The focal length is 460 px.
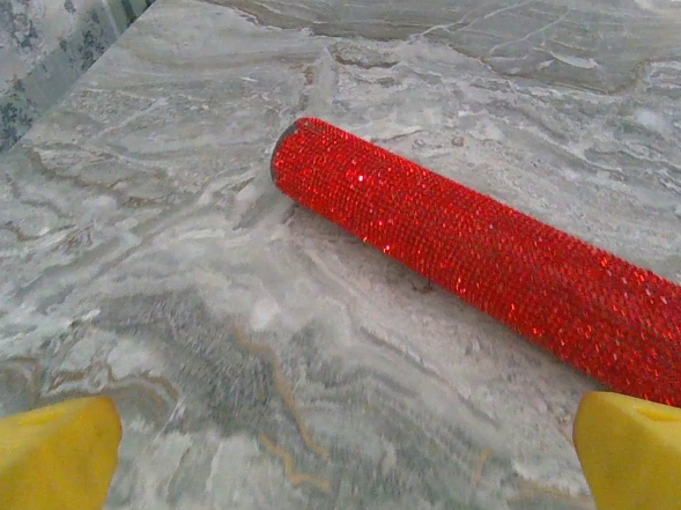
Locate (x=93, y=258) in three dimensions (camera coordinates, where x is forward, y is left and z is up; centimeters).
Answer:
(20.9, 11.5, -0.2)

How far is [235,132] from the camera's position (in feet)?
0.871

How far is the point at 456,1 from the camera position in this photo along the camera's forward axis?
14.33 inches

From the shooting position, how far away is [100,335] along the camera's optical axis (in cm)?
18.3

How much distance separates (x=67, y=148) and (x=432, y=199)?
221mm

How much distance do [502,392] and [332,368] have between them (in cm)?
6.1

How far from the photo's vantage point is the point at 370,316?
0.181 meters

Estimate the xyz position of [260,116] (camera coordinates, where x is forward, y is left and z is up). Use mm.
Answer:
(275, 49, 85)

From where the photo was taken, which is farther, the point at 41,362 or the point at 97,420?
the point at 41,362

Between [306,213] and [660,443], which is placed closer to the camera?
[660,443]

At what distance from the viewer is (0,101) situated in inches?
12.27

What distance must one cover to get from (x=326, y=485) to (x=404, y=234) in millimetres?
89

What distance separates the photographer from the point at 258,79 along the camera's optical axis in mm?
303

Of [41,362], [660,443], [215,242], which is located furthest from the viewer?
[215,242]

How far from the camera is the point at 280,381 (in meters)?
0.167

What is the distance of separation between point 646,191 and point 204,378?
22.0 cm

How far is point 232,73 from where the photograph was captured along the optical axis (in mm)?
310
